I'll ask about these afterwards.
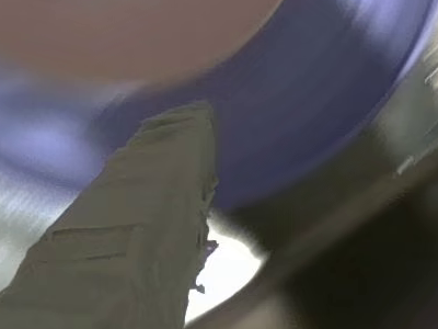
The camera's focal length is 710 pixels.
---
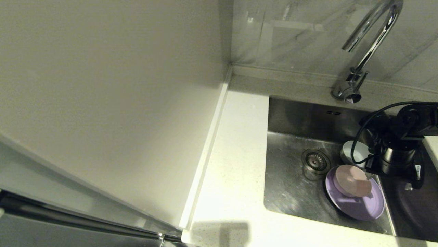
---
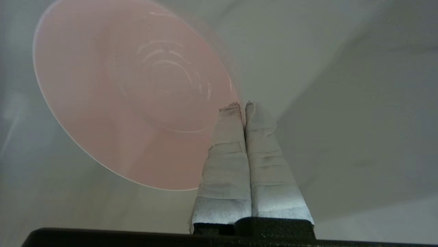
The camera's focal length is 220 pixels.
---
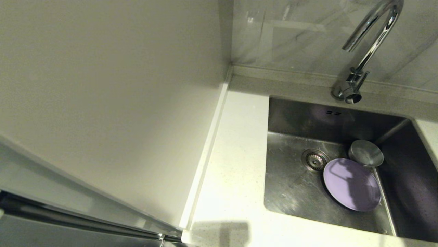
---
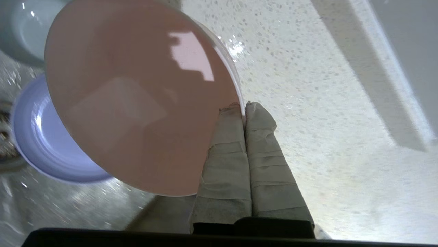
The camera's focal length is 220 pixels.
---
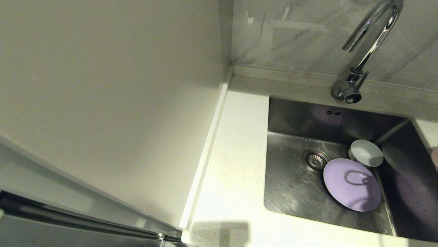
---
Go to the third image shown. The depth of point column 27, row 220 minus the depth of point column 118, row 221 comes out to -86 mm.
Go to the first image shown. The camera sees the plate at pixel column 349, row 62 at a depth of 272 mm.
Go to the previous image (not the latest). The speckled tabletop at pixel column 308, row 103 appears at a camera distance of 272 mm.
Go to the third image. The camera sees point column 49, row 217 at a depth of 363 mm.
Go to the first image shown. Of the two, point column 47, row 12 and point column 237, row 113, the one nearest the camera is point column 47, row 12.
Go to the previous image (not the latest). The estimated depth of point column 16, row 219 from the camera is 384 mm.
